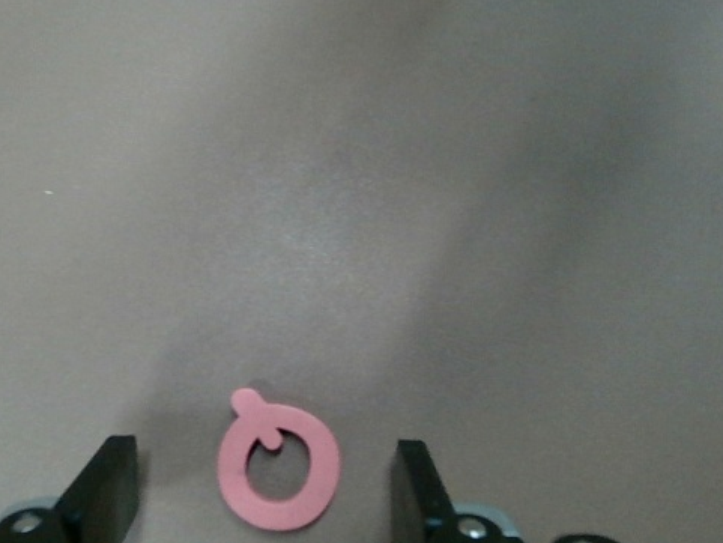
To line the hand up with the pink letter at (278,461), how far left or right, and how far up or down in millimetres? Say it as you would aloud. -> Right by four millimetres; up by seven millimetres
